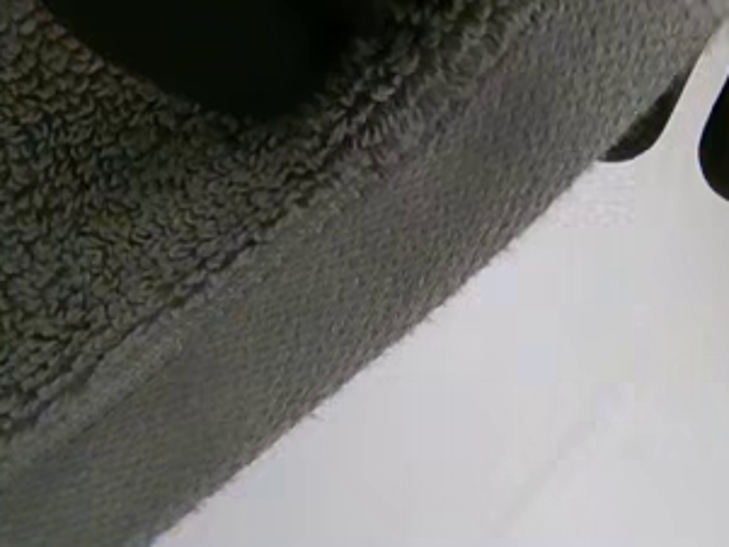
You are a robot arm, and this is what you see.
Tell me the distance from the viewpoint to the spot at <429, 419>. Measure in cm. 28.5
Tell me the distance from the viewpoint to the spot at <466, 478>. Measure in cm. 29.2
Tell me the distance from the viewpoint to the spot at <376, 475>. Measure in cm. 26.5
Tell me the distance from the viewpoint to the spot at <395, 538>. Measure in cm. 26.6
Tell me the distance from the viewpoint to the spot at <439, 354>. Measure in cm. 29.4
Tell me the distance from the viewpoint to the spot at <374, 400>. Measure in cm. 26.9
